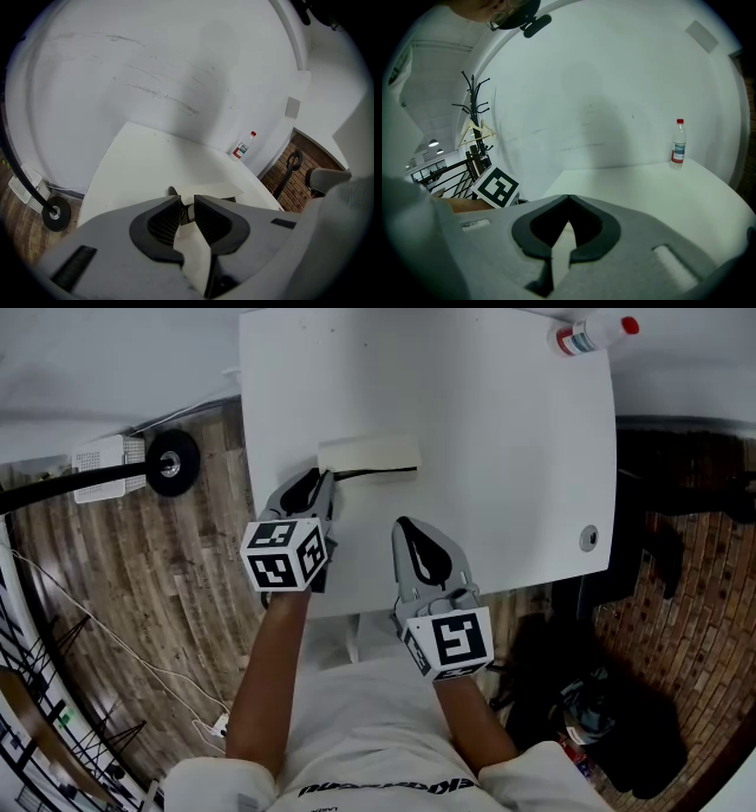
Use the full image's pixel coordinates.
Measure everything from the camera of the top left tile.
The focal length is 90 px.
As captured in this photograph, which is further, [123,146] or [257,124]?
[257,124]

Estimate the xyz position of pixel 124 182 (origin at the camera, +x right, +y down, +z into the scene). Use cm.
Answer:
(-11.5, 6.0, 13.7)

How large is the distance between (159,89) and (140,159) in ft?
0.883

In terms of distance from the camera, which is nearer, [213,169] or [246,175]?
[213,169]

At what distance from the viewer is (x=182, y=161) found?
28.1cm

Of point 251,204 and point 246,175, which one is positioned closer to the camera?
point 251,204

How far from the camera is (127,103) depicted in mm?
275

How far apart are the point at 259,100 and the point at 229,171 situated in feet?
1.771

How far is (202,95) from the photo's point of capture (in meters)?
0.356

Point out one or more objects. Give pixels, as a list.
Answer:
- case (217, 190)

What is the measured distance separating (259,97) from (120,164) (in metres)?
0.804

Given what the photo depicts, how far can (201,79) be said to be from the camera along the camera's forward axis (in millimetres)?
312

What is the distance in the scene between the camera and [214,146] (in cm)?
55.6

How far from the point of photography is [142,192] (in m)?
0.141

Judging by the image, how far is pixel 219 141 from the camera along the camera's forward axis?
54.8cm

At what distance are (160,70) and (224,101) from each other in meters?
0.328

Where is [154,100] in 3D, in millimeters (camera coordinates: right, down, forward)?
(-130, -191, 306)

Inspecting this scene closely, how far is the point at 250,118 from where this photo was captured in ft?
1.746
